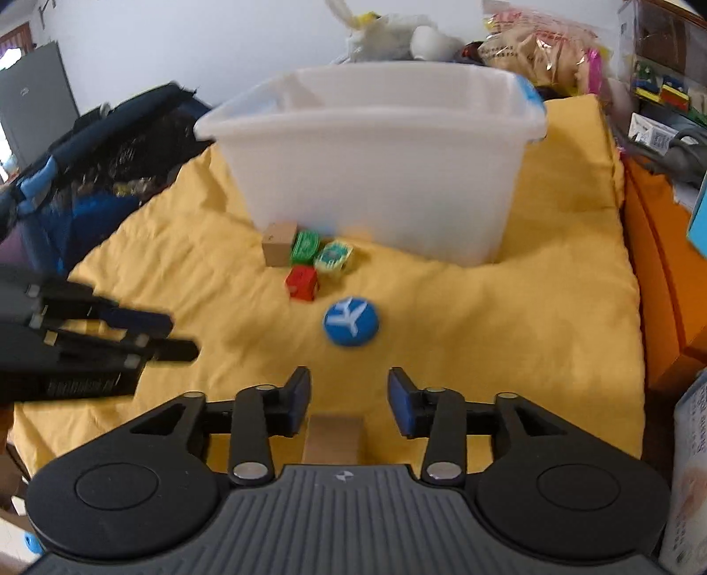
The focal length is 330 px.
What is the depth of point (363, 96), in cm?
31.1
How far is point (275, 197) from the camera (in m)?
0.27
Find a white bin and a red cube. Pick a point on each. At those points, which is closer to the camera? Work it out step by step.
White bin: pixel (406, 156), depth ≈ 19.8 cm
Red cube: pixel (303, 284), depth ≈ 24.1 cm
Depths: 19.8 < 24.1
Answer: white bin
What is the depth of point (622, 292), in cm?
20.0
